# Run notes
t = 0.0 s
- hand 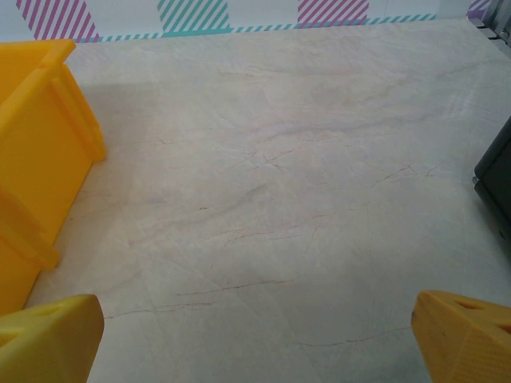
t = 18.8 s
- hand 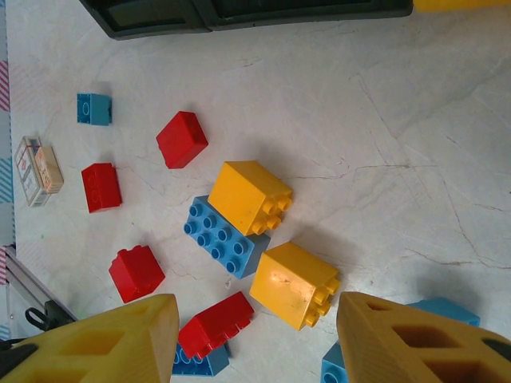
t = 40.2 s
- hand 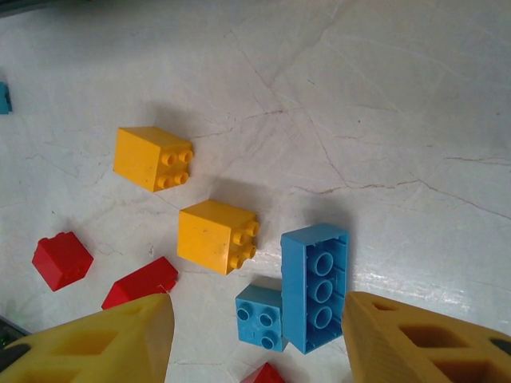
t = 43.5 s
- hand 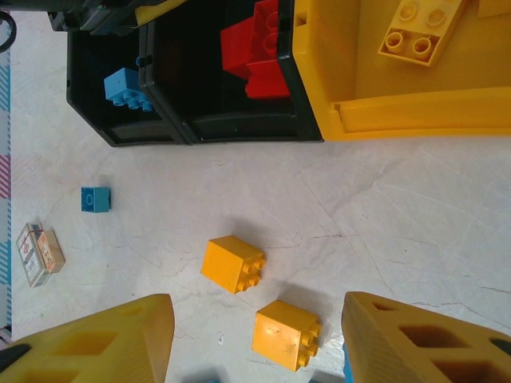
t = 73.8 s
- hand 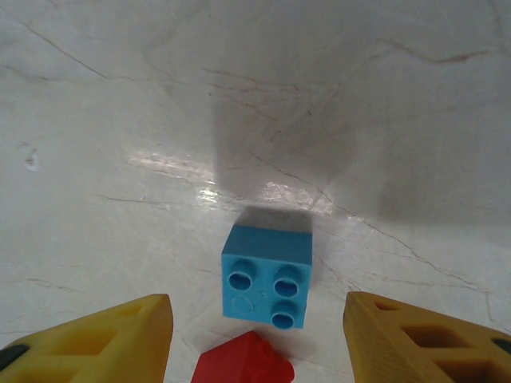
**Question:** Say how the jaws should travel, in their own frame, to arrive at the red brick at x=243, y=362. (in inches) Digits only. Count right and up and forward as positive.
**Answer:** [-0.2, -2.2, 0.9]

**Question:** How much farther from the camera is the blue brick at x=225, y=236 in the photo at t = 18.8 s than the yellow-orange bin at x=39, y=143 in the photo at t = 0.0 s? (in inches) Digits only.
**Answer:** 1.9

